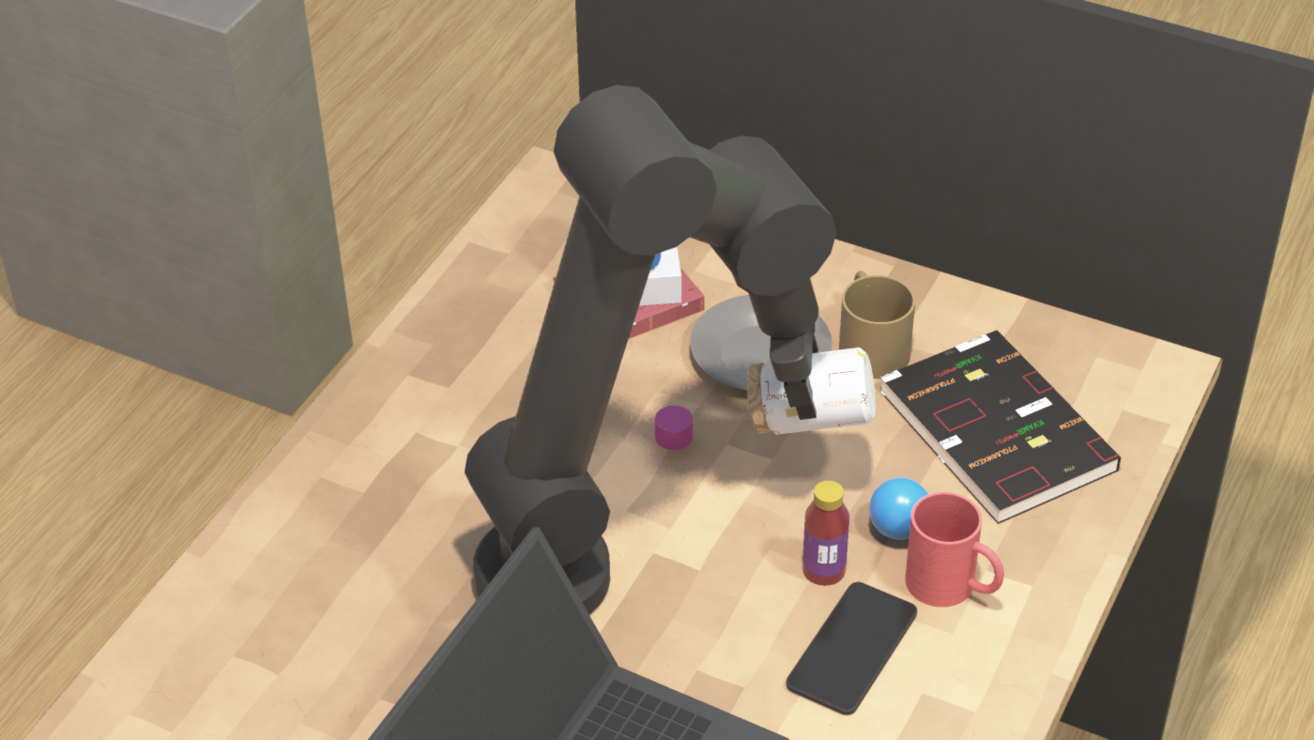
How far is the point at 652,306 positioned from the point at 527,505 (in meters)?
0.504

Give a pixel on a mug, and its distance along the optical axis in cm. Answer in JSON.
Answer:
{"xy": [947, 551], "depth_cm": 231.5}

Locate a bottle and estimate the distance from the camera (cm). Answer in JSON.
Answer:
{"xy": [826, 535], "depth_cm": 234.4}

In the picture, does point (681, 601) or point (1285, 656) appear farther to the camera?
point (1285, 656)

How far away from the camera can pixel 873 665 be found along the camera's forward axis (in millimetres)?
2311

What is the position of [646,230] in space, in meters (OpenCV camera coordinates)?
(-0.010, -0.126, 2.062)

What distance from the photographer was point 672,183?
2040 mm

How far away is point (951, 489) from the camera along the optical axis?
249.6 cm

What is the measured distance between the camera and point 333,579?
241.2 centimetres

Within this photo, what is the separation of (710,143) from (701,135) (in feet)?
0.052

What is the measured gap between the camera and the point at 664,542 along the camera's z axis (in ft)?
8.023

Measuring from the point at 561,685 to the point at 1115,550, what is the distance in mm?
623

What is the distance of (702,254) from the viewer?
2783 mm

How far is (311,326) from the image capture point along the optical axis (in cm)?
388.0

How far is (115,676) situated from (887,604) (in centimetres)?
79.6

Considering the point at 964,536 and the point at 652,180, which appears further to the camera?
the point at 964,536

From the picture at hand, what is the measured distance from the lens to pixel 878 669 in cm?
230.7

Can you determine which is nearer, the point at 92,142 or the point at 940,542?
the point at 940,542

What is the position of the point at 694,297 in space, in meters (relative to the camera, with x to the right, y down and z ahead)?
(0.044, -0.086, 2.692)
